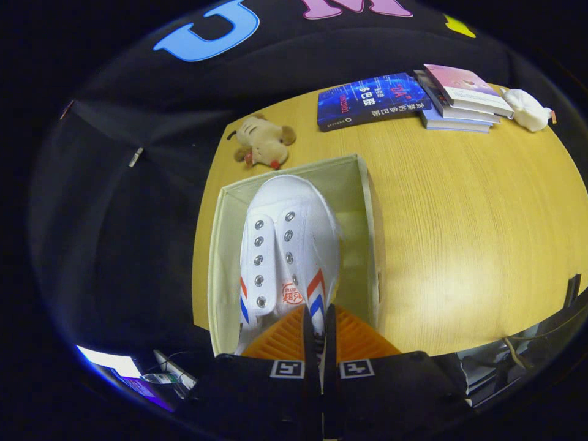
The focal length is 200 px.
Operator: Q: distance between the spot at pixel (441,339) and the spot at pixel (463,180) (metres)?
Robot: Around 0.317 m, point to point.
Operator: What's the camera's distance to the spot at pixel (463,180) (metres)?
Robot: 0.257 m, roughly.
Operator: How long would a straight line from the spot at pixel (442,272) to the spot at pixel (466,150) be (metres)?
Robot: Just about 0.285 m.
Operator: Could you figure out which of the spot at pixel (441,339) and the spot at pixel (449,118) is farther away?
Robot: the spot at pixel (449,118)
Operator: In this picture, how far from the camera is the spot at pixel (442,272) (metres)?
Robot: I'd say 0.235 m.
